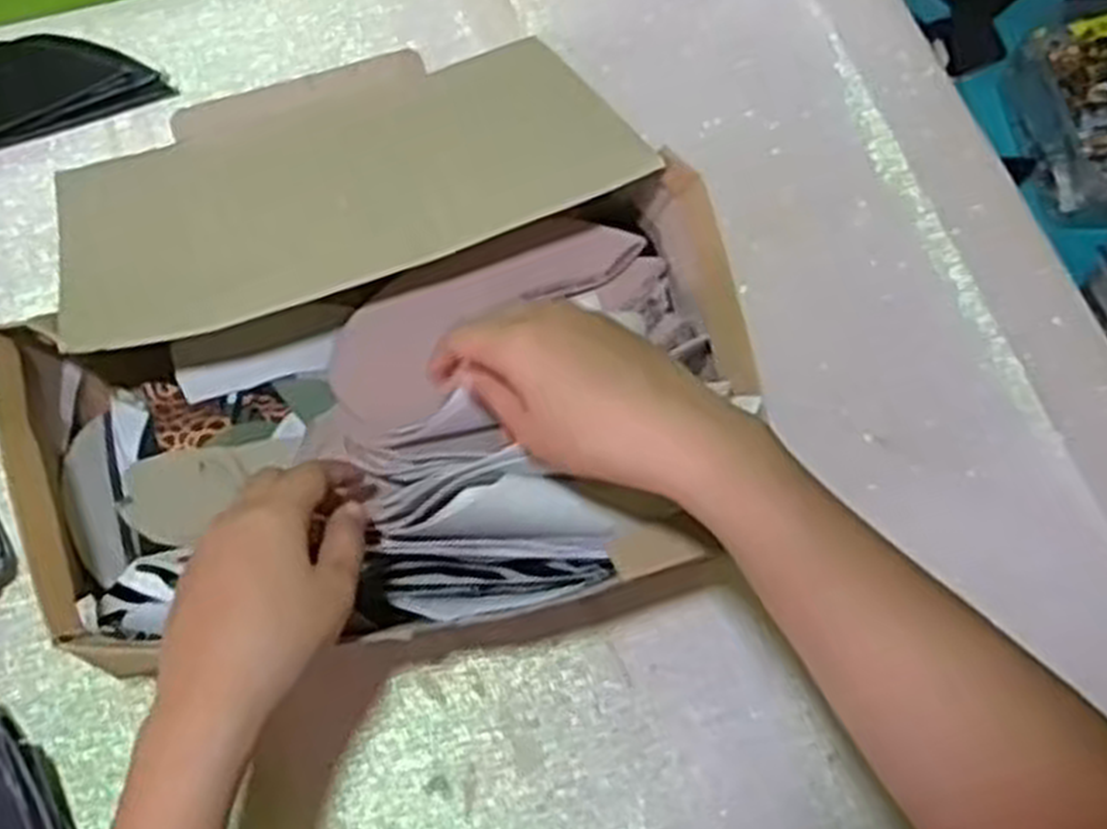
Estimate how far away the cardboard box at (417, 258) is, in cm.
58.9
